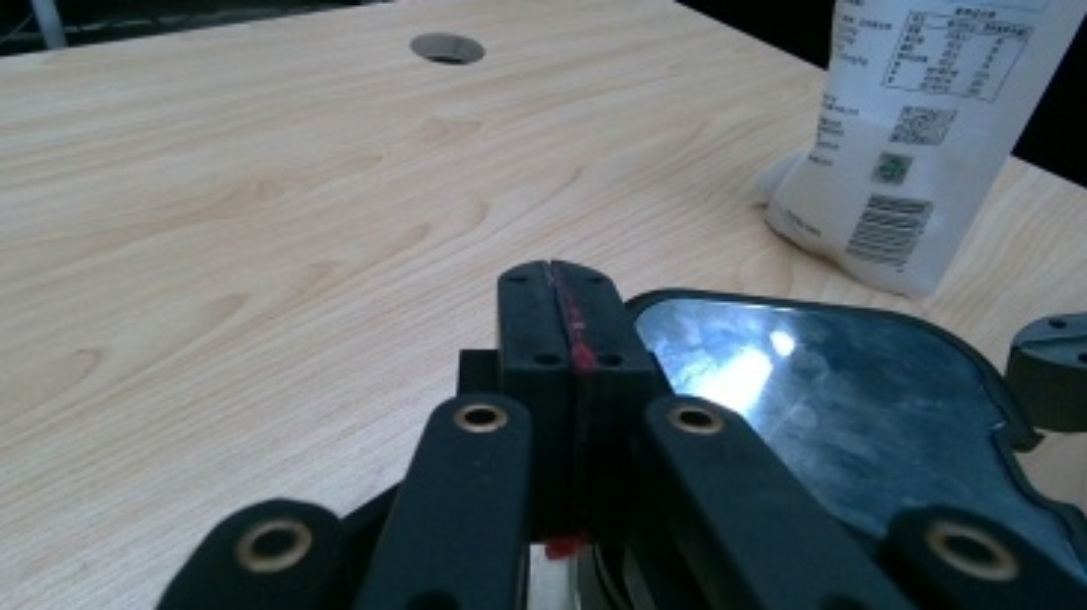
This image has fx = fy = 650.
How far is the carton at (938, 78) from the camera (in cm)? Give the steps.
Real size ≈ 7.8 cm
Endpoints: (834, 23), (1025, 125)
Size in pixels = √((1025 − 834)² + (125 − 23)²) = 217 px
Distance from the camera = focal length × real size / size in pixels = 650 × 7.8 / 217 = 23.4 cm
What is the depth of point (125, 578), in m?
0.163
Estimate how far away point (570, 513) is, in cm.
8.1
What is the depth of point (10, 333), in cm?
21.4
